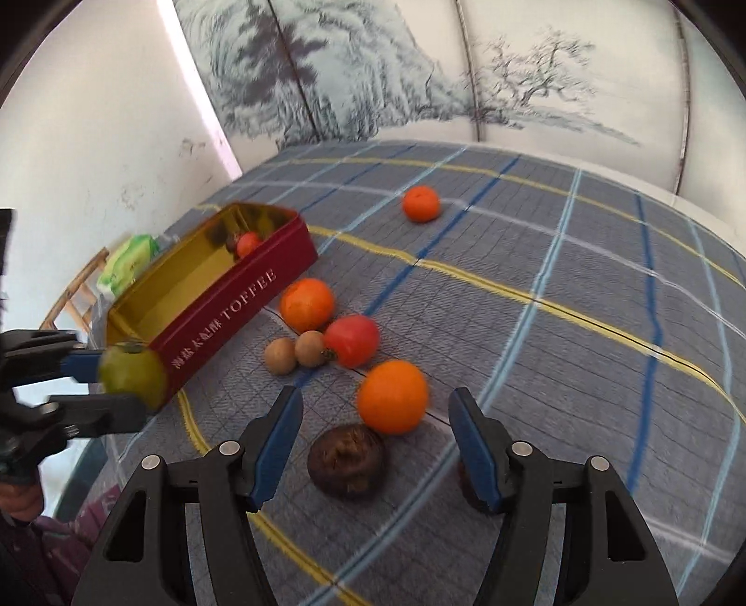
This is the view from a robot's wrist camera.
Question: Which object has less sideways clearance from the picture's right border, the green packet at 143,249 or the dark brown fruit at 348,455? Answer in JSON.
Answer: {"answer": "the dark brown fruit"}

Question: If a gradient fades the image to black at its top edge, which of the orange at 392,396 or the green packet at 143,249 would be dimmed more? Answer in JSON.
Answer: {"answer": "the green packet"}

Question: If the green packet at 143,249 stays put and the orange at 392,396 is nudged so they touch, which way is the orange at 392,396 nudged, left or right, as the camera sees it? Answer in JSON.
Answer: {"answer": "left"}

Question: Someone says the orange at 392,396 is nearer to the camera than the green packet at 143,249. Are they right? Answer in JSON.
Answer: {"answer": "yes"}

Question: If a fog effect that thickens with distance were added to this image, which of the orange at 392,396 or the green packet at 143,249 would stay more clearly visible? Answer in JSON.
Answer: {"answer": "the orange"}

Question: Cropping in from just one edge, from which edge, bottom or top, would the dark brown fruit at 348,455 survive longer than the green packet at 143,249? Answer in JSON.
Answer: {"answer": "top"}

